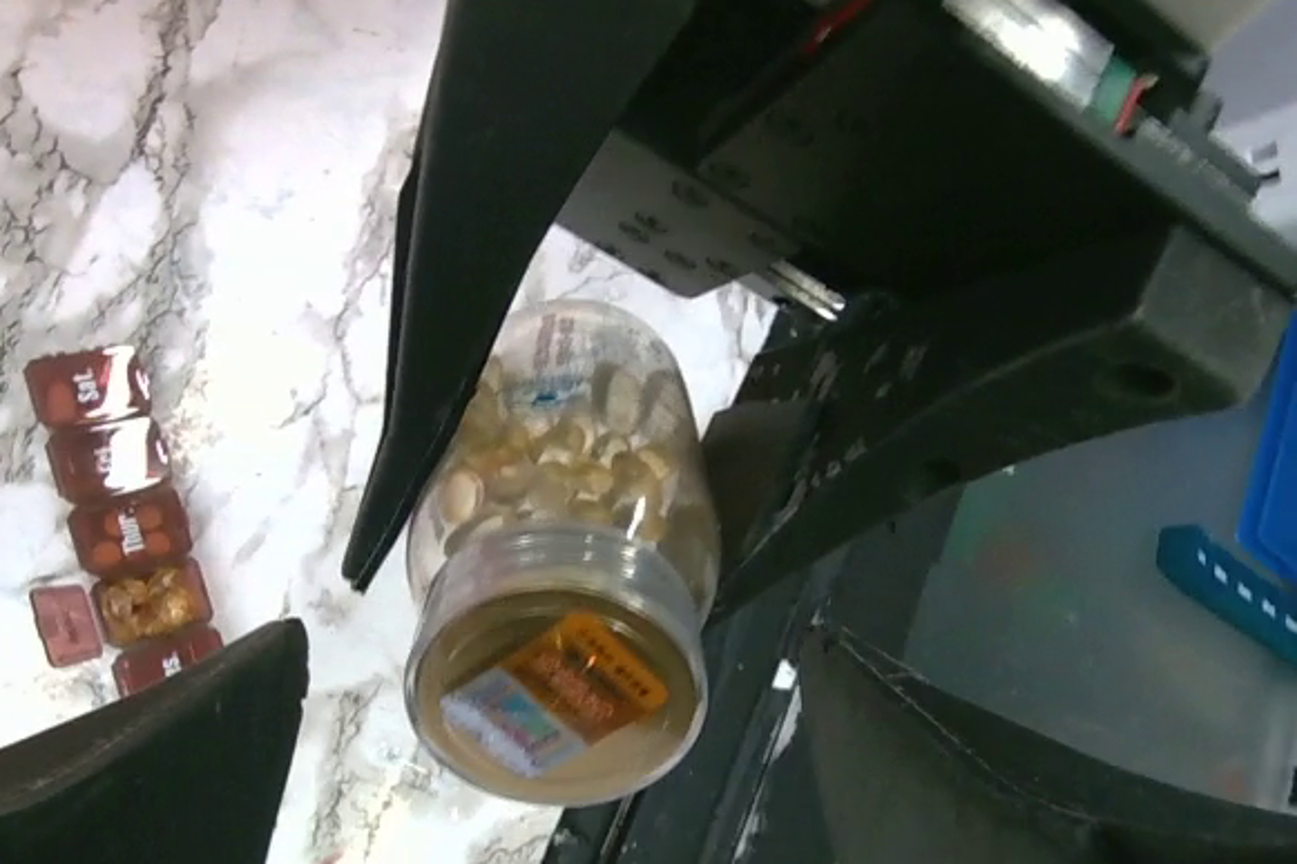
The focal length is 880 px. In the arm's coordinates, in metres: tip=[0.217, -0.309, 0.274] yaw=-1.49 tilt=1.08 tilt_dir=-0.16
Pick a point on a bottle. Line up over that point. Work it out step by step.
Bottle: at (565, 545)
Going straight down, the gripper lands at: (551, 645)
Gap right in the image: about -0.013 m
Gap up in the image: about 0.011 m
Image right, in the arm's axes = (cos(yaw), sin(yaw)) = (cos(-1.49), sin(-1.49)) = (0.081, -0.997)
Image up, in the arm's axes = (-sin(yaw), cos(yaw)) = (0.997, 0.081)
Move = gap right * image right + gap up * image up = -0.013 * (0.081, -0.997) + 0.011 * (0.997, 0.081) = (0.010, 0.014) m
Goal = tip + move = (0.217, -0.309) + (0.010, 0.014) = (0.227, -0.295) m
Distance to move = sqrt(0.010^2 + 0.014^2) = 0.017 m
Lined up to begin with (within 0.02 m)? 0.017 < 0.02, so yes
